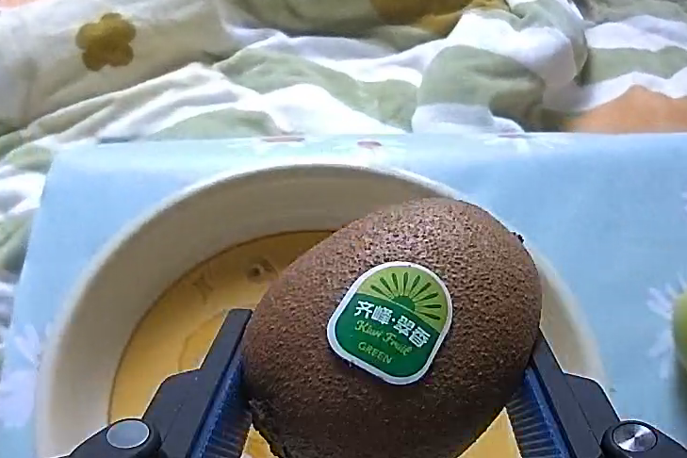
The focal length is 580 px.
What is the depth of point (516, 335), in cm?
9.9
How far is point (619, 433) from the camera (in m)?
0.076
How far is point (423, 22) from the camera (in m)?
0.641
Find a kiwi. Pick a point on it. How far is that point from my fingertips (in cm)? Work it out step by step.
Where the fingertips would meet: pixel (382, 328), depth ≈ 13.1 cm
Kiwi: pixel (342, 325), depth ≈ 9.2 cm
Ahead = object depth - fingertip depth = 9.2 - 13.1 = -3.9 cm
Right of the fingertips ≈ -0.6 cm
Down from the fingertips ≈ -1.1 cm
Total distance = √(ahead² + right² + down²) = √((-3.9)² + (-0.6)² + (-1.1)²) = 4.1 cm
